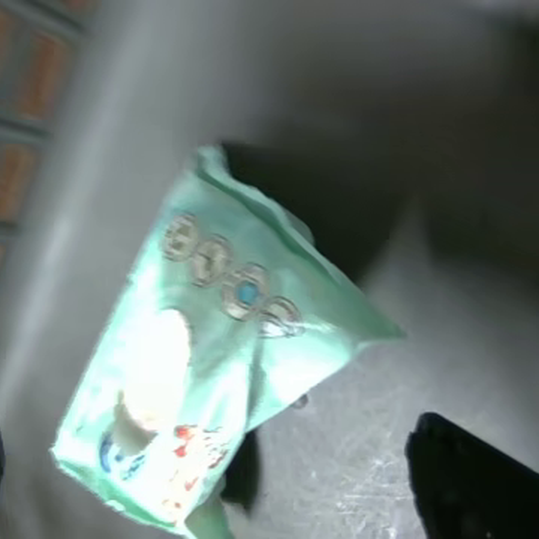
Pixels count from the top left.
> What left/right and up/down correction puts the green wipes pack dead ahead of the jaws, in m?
right 0.011, up 0.010
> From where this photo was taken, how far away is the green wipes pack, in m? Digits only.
0.117
